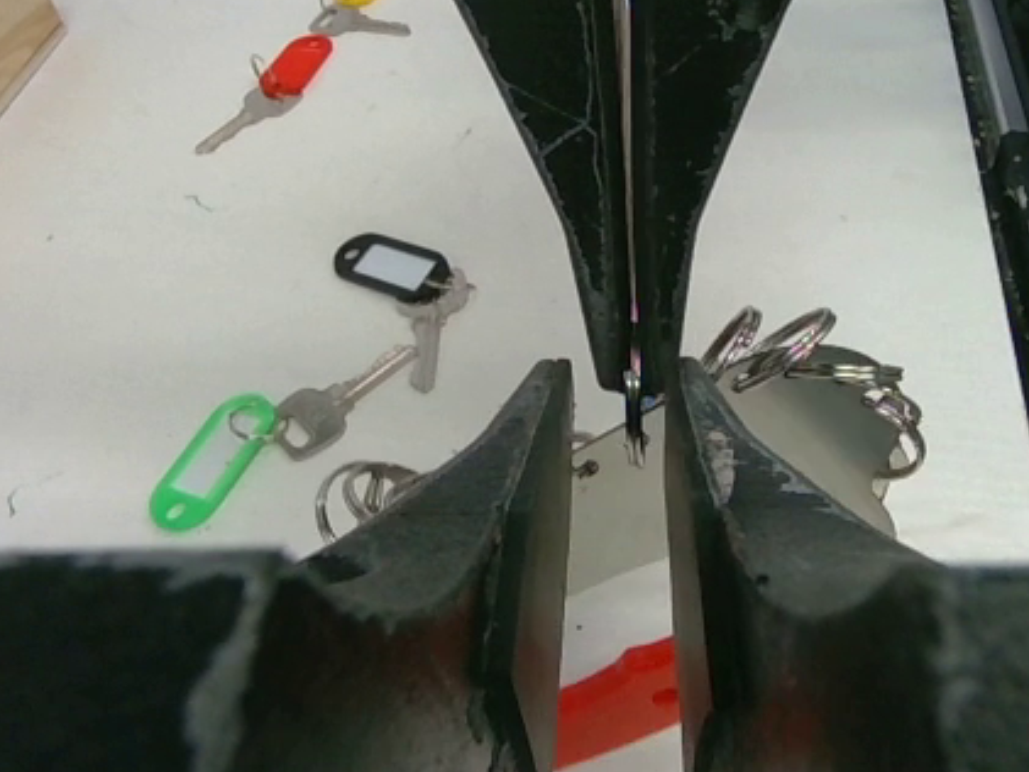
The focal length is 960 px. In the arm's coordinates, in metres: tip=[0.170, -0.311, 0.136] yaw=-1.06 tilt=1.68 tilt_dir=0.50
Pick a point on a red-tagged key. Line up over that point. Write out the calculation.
Red-tagged key: at (299, 64)
Where the gripper would land: (615, 375)
Offset right in the picture ≈ -0.163 m
Offset up in the picture ≈ 0.285 m
Picture right, in the arm's axes = (cos(yaw), sin(yaw)) = (cos(-1.06), sin(-1.06)) = (0.489, -0.872)
Picture up, in the arm's axes = (-sin(yaw), cos(yaw)) = (0.872, 0.489)
Move = offset right × picture right + offset up × picture up = -0.163 × (0.489, -0.872) + 0.285 × (0.872, 0.489) = (0.169, 0.282) m
New position = tip + move = (0.170, -0.311) + (0.169, 0.282) = (0.339, -0.029) m
Distance to move = √(0.169² + 0.282²) = 0.329 m
Lined up before moving (within 0.02 m)? 0.329 ≥ 0.02, so no
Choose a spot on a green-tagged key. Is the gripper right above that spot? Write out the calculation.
Green-tagged key: at (228, 443)
Where the gripper would land: (615, 375)
Offset right in the picture ≈ -0.137 m
Offset up in the picture ≈ 0.079 m (as if seen from straight overhead; perspective puts the point's pixel below the landing spot)
Picture right, in the arm's axes = (cos(yaw), sin(yaw)) = (cos(-1.06), sin(-1.06)) = (0.489, -0.872)
Picture up, in the arm's axes = (-sin(yaw), cos(yaw)) = (0.872, 0.489)
Move = offset right × picture right + offset up × picture up = -0.137 × (0.489, -0.872) + 0.079 × (0.872, 0.489) = (0.002, 0.158) m
New position = tip + move = (0.170, -0.311) + (0.002, 0.158) = (0.172, -0.153) m
Distance to move = √(0.002² + 0.158²) = 0.158 m
Lined up (within 0.02 m)? 0.158 ≥ 0.02, so no
